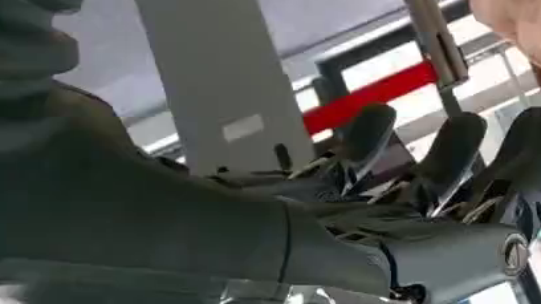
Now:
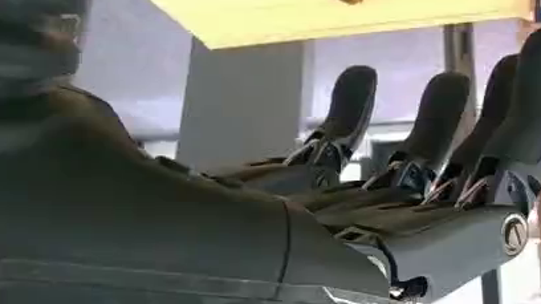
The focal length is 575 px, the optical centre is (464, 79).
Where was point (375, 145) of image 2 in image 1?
[320, 66]
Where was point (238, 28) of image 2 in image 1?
out of view
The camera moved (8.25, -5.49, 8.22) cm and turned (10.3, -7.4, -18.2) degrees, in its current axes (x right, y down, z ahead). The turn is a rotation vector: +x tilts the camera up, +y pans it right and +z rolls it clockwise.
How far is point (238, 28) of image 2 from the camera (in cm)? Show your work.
In image 1: out of view, so can't triangulate
Depth by eye ≈ 56.9 cm
